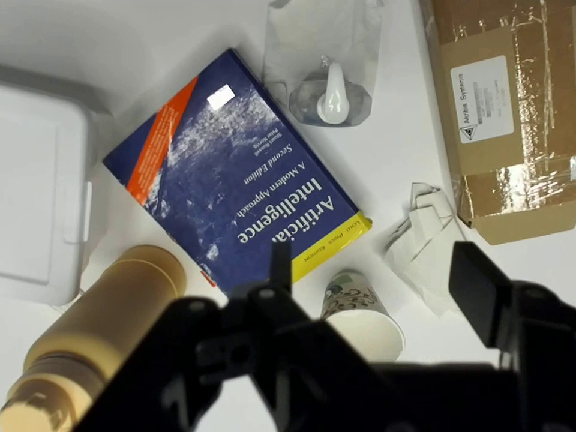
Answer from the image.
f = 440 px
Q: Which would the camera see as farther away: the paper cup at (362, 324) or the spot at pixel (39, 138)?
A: The paper cup at (362, 324)
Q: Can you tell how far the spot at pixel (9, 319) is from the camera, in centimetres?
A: 58.0 centimetres
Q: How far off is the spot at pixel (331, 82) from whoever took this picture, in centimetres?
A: 31.6 centimetres
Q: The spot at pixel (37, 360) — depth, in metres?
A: 0.349 metres
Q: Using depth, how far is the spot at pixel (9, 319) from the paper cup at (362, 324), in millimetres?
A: 460 millimetres
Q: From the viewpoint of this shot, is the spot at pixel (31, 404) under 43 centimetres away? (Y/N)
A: Y
